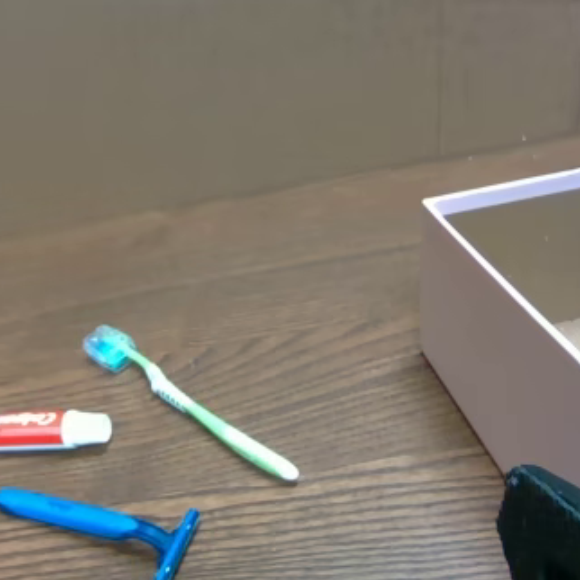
Out of the toothbrush at column 112, row 348 and the blue razor at column 87, row 519, the TCP is closer to the blue razor.
Right now, the white-capped toothpaste tube at column 40, row 429 is 270 mm from the gripper tips.
